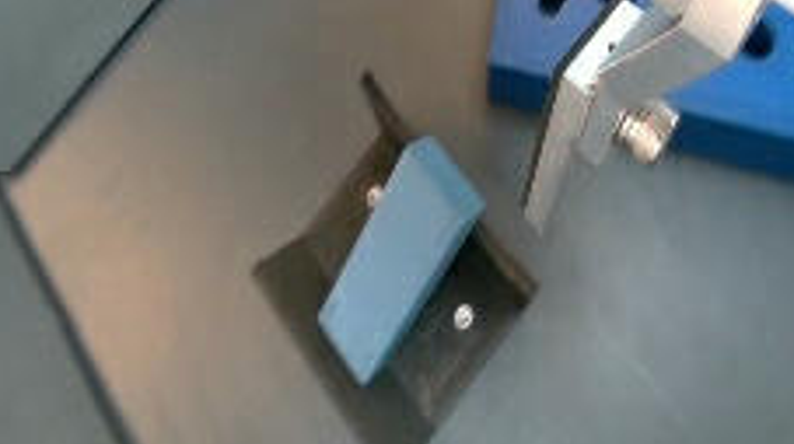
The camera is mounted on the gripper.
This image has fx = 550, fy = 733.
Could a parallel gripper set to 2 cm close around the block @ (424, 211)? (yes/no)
no
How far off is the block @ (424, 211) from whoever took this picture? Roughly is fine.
26 cm
